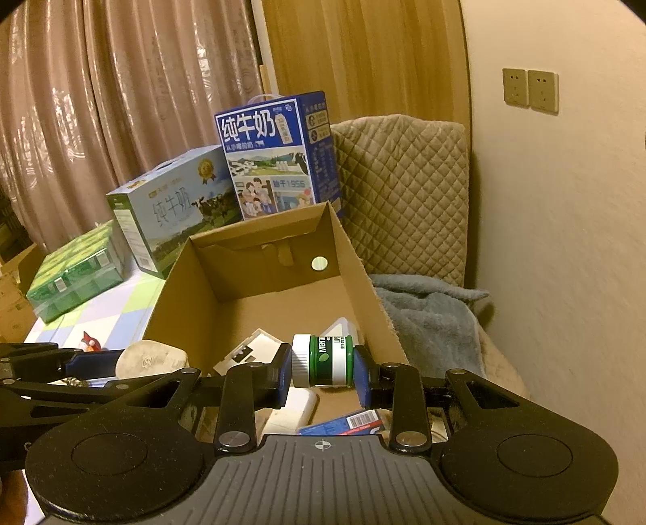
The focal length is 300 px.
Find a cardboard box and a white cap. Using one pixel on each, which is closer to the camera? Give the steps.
Cardboard box: at (279, 144), depth ~ 52.3 cm
White cap: at (301, 339), depth ~ 14.3 cm
Compare the depths: 14.3 < 52.3
Closer: white cap
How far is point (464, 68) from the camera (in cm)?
58.7
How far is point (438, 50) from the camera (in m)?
0.556
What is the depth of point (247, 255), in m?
0.435
